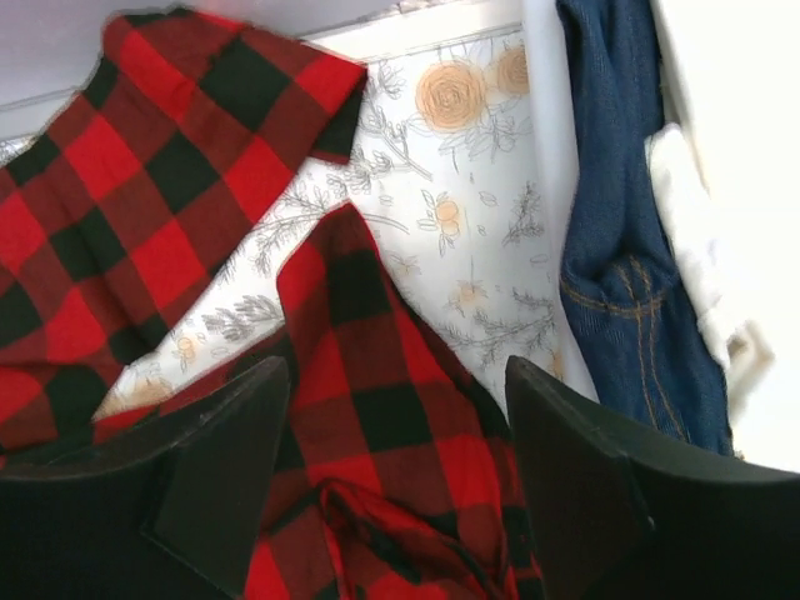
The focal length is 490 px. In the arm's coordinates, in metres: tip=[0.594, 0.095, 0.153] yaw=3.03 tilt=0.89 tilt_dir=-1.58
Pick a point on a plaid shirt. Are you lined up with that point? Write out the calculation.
Plaid shirt: at (395, 494)
Spot straight below the gripper: (428, 342)
Gap right in the picture: about -0.019 m
Gap up in the picture: about -0.087 m
Picture right, in the arm's axes = (cos(yaw), sin(yaw)) = (cos(3.03), sin(3.03)) = (-0.994, 0.111)
Picture up, in the arm's axes = (-sin(yaw), cos(yaw)) = (-0.111, -0.994)
Move = gap right * picture right + gap up * picture up = -0.019 * (-0.994, 0.111) + (-0.087) * (-0.111, -0.994) = (0.029, 0.084) m
Target = tip + move = (0.594, 0.095) + (0.029, 0.084) = (0.623, 0.179) m
Distance to move = sqrt(0.029^2 + 0.084^2) = 0.089 m
Lined up (within 0.02 m)? 0.089 >= 0.02, so no
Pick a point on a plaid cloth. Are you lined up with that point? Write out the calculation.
Plaid cloth: at (201, 113)
Spot straight below the gripper: (428, 342)
Gap right in the picture: about -0.125 m
Gap up in the picture: about 0.128 m
Picture right, in the arm's axes = (cos(yaw), sin(yaw)) = (cos(3.03), sin(3.03)) = (-0.994, 0.111)
Picture up, in the arm's axes = (-sin(yaw), cos(yaw)) = (-0.111, -0.994)
Move = gap right * picture right + gap up * picture up = -0.125 * (-0.994, 0.111) + 0.128 * (-0.111, -0.994) = (0.110, -0.141) m
Target = tip + move = (0.594, 0.095) + (0.110, -0.141) = (0.704, -0.046) m
Distance to move = sqrt(0.110^2 + (-0.141)^2) = 0.179 m
Lined up (within 0.02 m)? 0.179 >= 0.02, so no
